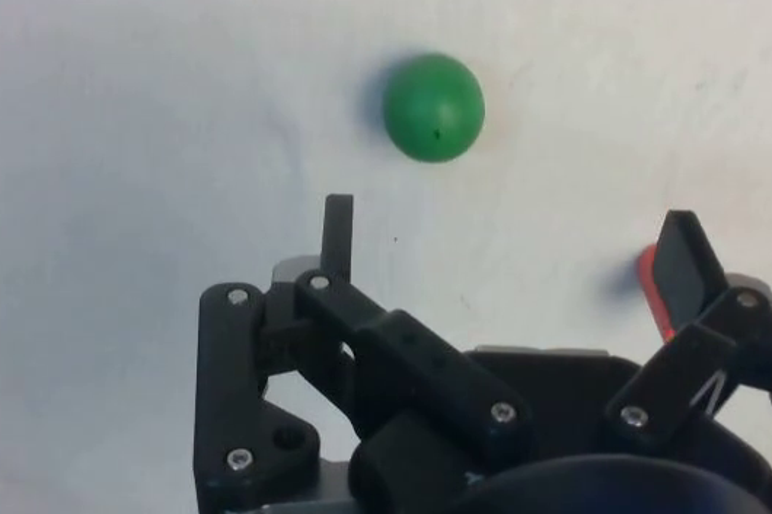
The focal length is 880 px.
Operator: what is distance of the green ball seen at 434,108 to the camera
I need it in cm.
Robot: approximately 36.2 centimeters
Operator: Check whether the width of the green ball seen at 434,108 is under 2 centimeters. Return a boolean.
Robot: false
